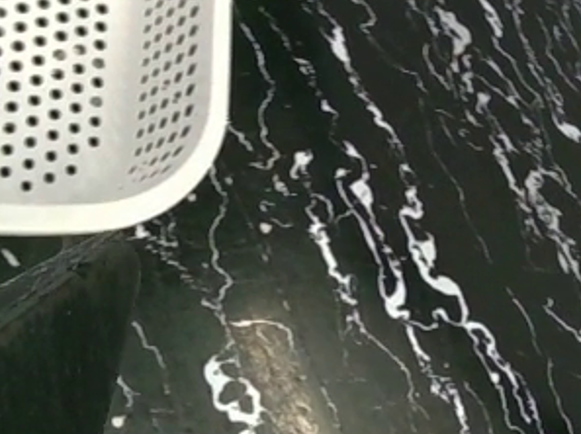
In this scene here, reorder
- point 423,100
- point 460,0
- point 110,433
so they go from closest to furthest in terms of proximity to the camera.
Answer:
1. point 110,433
2. point 423,100
3. point 460,0

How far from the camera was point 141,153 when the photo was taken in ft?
1.330

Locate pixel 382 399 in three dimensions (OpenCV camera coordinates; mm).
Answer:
(56, 110, 469)

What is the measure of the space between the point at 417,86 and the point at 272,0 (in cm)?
12.7

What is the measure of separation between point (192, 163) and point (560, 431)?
34.6cm

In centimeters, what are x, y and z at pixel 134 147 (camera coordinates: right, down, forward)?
(-8.3, -3.8, 41.6)

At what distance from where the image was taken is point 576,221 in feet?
2.002

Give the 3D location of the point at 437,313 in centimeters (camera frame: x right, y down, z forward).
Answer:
(9.8, 6.4, 50.9)

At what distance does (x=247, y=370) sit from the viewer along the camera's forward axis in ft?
1.415

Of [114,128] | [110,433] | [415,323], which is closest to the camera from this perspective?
[110,433]

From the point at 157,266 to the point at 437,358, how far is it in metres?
0.194

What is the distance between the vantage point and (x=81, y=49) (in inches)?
17.04

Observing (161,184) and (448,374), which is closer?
(161,184)

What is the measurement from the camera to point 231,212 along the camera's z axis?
45.5cm

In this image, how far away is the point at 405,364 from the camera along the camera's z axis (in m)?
0.485

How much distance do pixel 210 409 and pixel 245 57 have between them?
0.714 ft

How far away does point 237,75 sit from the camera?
19.07 inches

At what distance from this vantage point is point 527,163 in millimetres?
602

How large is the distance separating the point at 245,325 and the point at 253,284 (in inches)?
0.96

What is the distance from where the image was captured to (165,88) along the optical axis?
407mm

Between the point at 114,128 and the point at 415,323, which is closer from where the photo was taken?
the point at 114,128

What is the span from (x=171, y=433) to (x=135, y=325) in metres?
0.057

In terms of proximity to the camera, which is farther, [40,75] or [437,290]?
[437,290]
